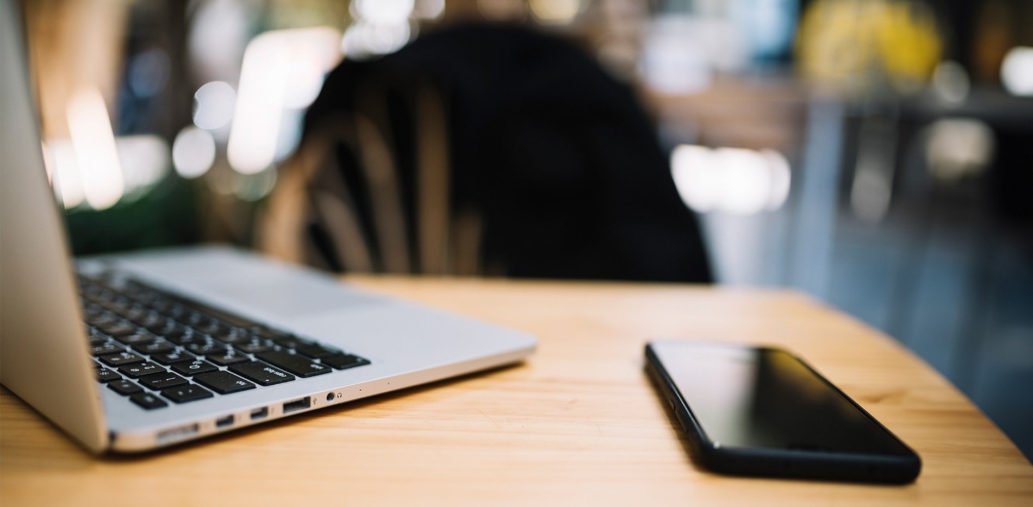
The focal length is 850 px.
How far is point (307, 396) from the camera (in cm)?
31.7
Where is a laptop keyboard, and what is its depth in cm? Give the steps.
Position in the image: (189, 346)
Endpoints: (86, 327), (369, 362)
Span in the image = √((369 - 86)² + (362 - 327)²) = 285 px
Real span ≈ 12.0 cm
Depth = focal length × real span / span in the image = 850 × 12.0 / 285 = 35.8 cm
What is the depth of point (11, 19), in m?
0.25
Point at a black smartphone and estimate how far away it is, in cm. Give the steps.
Position in the image: (772, 415)
Endpoints: (646, 365), (916, 473)
Span in the image = √((916 - 646)² + (473 - 365)²) = 291 px
Real span ≈ 10.7 cm
Depth = focal length × real span / span in the image = 850 × 10.7 / 291 = 31.3 cm
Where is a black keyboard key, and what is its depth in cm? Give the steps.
Position in the image: (293, 363)
Endpoints: (255, 354), (330, 371)
Span in the image = √((330 - 255)² + (371 - 354)²) = 77 px
Real span ≈ 3.1 cm
Depth = focal length × real span / span in the image = 850 × 3.1 / 77 = 34.2 cm
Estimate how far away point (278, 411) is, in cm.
31.0
